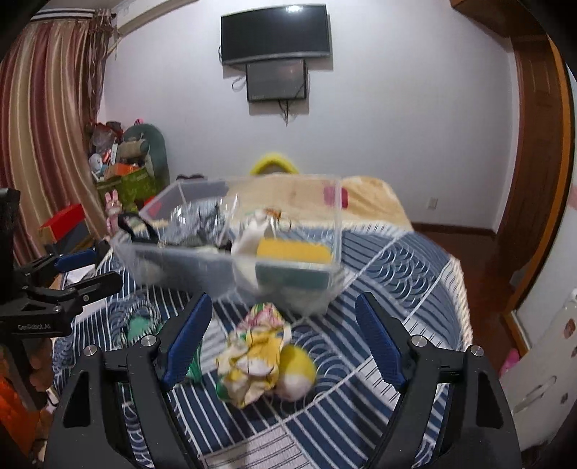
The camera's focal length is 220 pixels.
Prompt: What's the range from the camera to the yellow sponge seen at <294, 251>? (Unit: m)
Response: 0.186 metres

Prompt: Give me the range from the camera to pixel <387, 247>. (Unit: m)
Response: 0.242 metres

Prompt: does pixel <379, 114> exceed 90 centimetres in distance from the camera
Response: yes

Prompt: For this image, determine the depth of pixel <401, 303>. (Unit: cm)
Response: 19.0 centimetres

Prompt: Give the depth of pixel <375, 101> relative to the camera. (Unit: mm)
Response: 1187 millimetres

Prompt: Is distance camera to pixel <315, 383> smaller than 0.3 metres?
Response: yes

